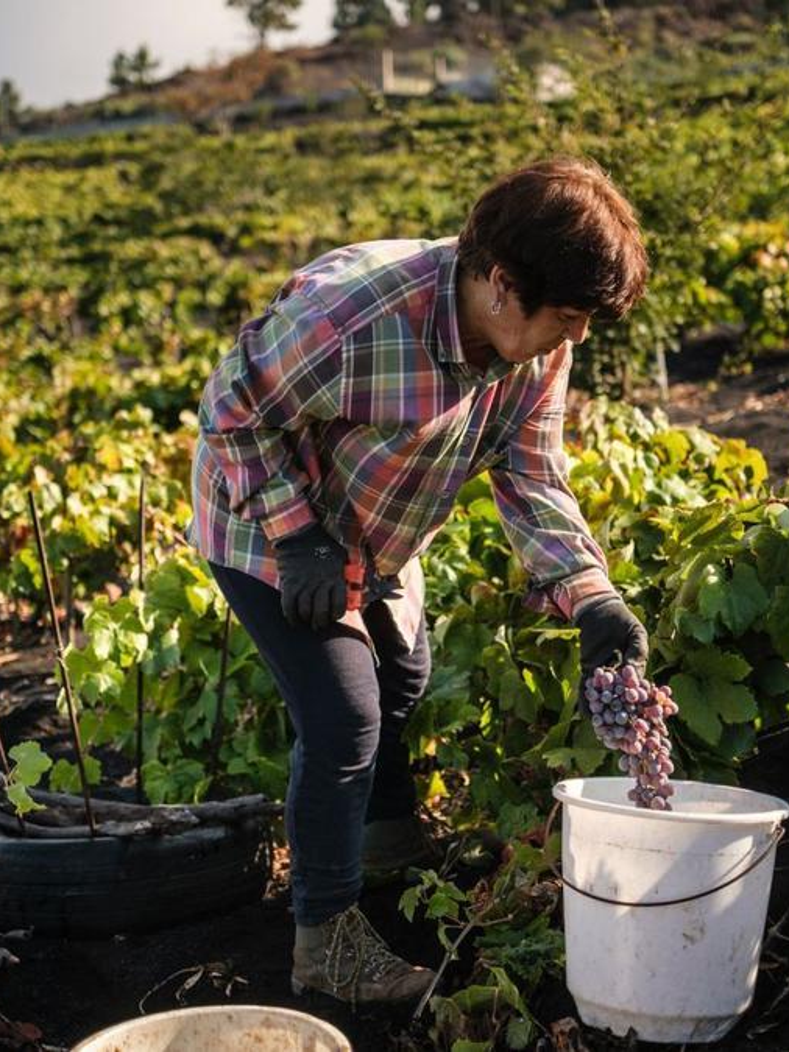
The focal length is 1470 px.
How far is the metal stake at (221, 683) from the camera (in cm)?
341.6
